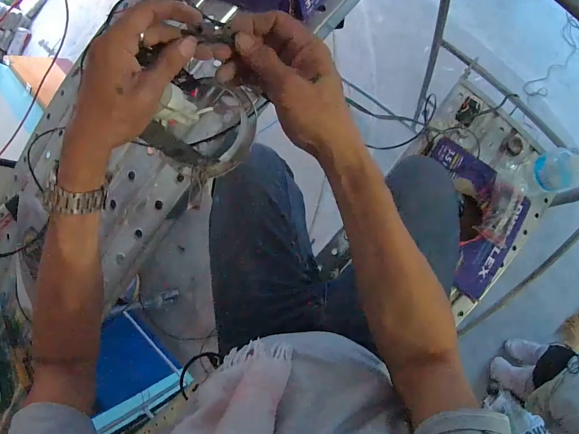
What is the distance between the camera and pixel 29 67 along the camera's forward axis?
2014 mm

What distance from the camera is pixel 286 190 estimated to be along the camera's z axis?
0.578 m

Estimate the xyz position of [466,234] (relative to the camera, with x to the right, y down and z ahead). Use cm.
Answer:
(38.9, 3.4, 69.1)

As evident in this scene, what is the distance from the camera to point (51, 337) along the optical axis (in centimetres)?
25.9

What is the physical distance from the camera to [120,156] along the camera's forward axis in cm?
48.8

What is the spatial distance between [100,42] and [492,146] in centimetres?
82.1

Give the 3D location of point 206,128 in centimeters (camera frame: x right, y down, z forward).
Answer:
(-11.0, -12.2, 45.7)

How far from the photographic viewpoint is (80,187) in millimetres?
259

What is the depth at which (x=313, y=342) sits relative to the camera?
1.327ft

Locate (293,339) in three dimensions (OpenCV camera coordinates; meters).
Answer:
(0.008, 0.148, 0.407)

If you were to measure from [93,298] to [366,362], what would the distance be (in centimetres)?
31.1

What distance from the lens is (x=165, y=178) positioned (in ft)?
1.519

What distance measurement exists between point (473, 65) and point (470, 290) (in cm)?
56.3

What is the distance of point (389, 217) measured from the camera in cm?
31.6

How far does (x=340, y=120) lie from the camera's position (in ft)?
0.943

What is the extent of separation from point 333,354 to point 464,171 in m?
0.518
